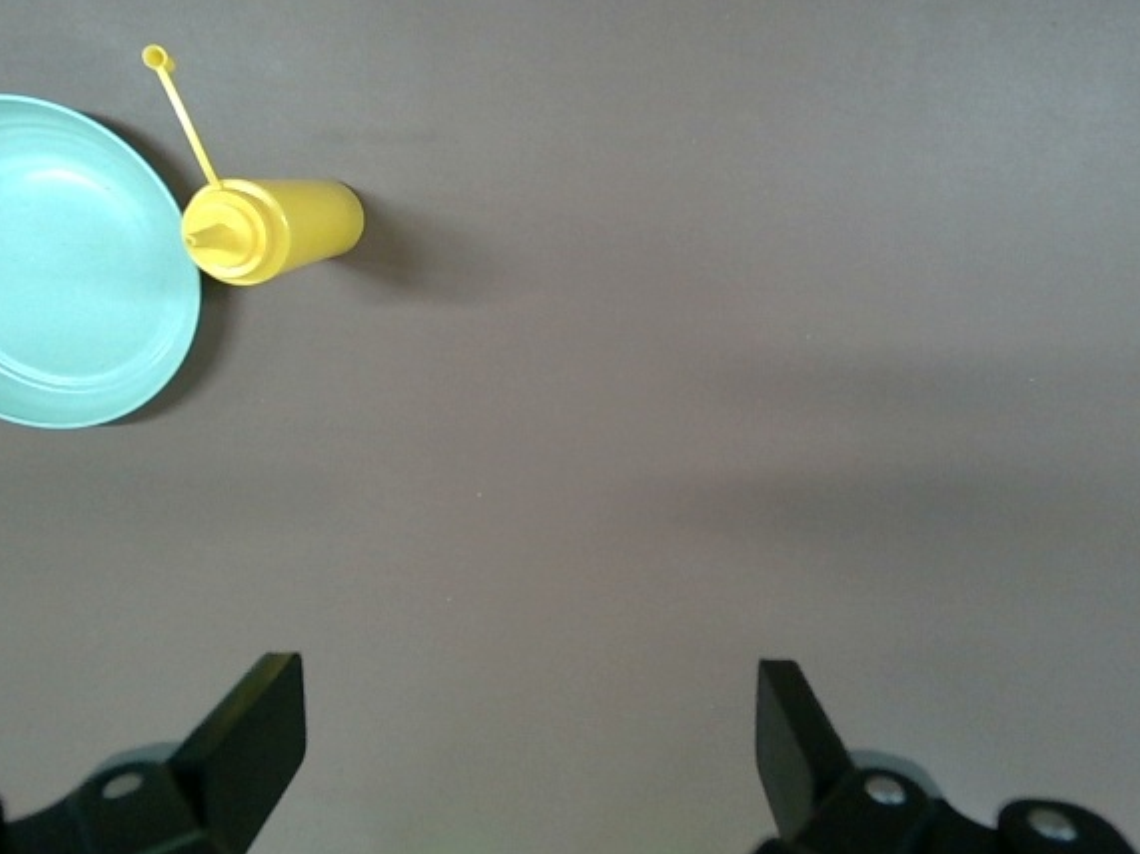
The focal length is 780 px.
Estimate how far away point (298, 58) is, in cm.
45.6
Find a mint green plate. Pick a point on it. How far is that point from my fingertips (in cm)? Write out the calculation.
Where the fingertips would meet: pixel (537, 676), depth: about 16.4 cm
Mint green plate: pixel (70, 276), depth: about 48.2 cm
Ahead = object depth - fingertip depth = 48.2 - 16.4 = 31.8 cm
Right of the fingertips: about -31.5 cm
Down from the fingertips: about -13.4 cm
Straight-line distance = sqrt(ahead^2 + right^2 + down^2) = sqrt(31.8^2 + (-31.5)^2 + (-13.4)^2) = 46.7 cm
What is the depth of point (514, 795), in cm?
59.2
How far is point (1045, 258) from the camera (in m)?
0.493
